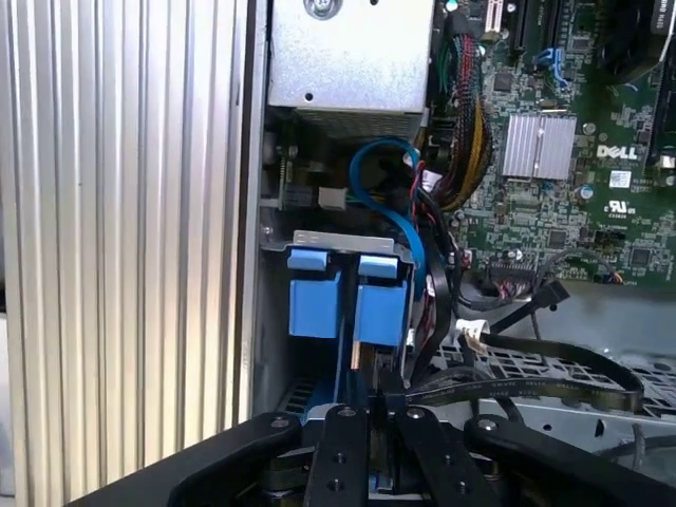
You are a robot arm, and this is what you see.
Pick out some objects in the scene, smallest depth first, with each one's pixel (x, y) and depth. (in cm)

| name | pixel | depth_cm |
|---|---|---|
| corrugated metal panel | [339, 125] | 19.9 |
| multicolored wire bundle | [458, 66] | 22.1 |
| black flat cable | [432, 342] | 23.1 |
| green motherboard | [617, 201] | 28.8 |
| corrugated metal panel | [120, 139] | 35.0 |

